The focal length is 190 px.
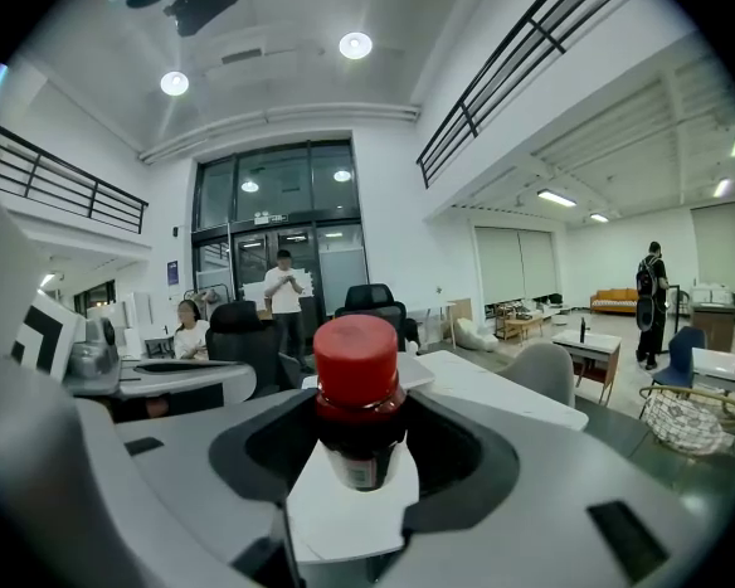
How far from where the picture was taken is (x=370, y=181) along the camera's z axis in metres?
3.229

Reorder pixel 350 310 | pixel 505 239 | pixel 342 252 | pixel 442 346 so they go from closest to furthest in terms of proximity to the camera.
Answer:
1. pixel 350 310
2. pixel 442 346
3. pixel 342 252
4. pixel 505 239

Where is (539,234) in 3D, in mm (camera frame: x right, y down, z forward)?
(4759, -1671, 4110)

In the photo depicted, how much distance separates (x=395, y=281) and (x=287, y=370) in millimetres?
2514

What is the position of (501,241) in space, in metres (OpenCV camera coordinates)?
(3.155, -1.261, 3.872)

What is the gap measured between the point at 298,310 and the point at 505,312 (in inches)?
155.65

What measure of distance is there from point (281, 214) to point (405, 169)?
2.521 metres

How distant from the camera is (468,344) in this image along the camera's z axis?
2.864m

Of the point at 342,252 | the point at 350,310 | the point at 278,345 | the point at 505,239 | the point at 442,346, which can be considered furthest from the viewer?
the point at 505,239

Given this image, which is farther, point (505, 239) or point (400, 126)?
point (505, 239)

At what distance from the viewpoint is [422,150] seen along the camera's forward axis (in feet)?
10.842

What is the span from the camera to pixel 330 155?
3395 mm

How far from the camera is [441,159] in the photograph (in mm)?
2692

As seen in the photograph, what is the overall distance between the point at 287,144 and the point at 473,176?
3.612 m

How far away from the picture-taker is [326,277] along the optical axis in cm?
338.4

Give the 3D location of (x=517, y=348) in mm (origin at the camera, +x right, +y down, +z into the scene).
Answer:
(2611, 925, 2724)

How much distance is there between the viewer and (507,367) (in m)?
0.752

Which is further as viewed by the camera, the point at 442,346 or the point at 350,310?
the point at 442,346

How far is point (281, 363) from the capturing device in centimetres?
107.9

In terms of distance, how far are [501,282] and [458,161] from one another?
9.801 feet

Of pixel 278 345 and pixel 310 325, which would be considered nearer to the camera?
pixel 278 345

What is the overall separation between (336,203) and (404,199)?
128.1 cm

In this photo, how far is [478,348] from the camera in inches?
109.88
